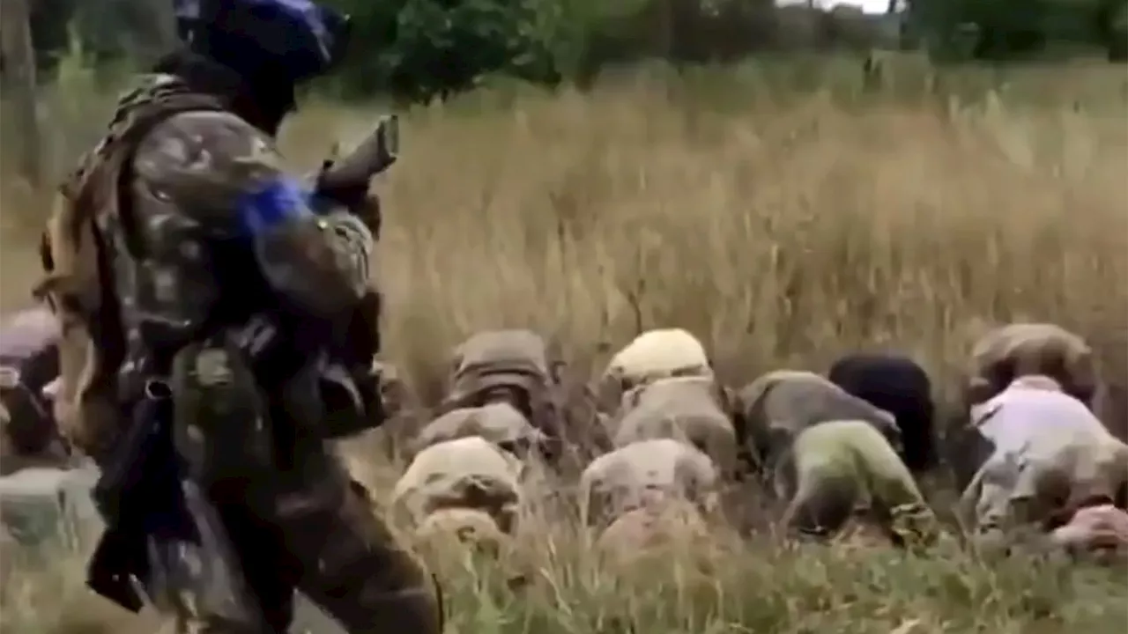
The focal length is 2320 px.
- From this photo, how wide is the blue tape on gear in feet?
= 0.2
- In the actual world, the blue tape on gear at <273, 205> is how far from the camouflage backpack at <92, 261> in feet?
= 1.1
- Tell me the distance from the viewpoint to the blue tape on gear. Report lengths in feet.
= 12.0
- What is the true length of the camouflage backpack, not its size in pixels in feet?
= 1.9
